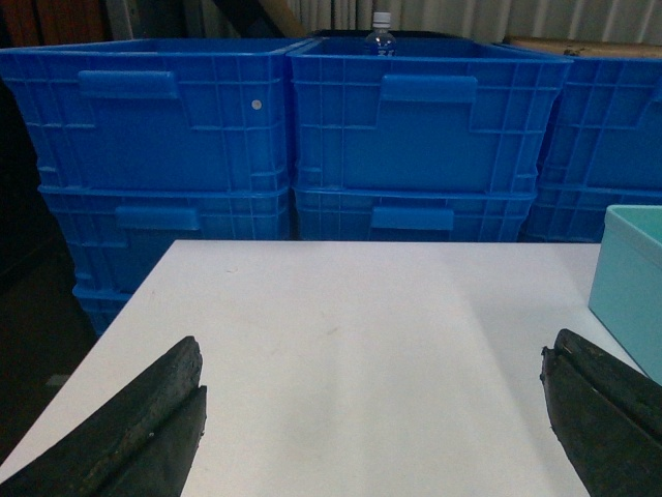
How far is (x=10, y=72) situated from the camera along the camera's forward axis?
0.445 meters

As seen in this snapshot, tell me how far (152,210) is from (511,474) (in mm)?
467

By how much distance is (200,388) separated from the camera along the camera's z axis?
10.1cm

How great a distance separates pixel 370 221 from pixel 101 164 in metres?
0.335

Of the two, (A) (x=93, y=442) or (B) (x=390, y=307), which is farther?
(B) (x=390, y=307)

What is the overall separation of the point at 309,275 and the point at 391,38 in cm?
52.8

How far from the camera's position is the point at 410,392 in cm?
32.2

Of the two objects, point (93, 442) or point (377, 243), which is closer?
point (93, 442)

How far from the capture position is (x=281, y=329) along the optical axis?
387 millimetres

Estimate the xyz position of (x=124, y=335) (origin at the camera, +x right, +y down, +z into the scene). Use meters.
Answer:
(-0.197, 0.070, 0.376)

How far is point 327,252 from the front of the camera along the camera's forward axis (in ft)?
1.673

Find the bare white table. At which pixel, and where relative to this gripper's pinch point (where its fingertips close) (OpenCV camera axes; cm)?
[363, 331], offset (1.1, 4.5, 28.5)

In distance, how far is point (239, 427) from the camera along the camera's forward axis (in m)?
0.292

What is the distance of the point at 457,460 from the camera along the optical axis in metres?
0.272

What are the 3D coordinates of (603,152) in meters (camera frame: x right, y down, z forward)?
(0.338, -0.137, 0.537)

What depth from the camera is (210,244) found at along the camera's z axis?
1.709 ft

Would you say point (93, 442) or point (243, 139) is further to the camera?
point (243, 139)

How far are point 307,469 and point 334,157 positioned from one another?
1.193 feet
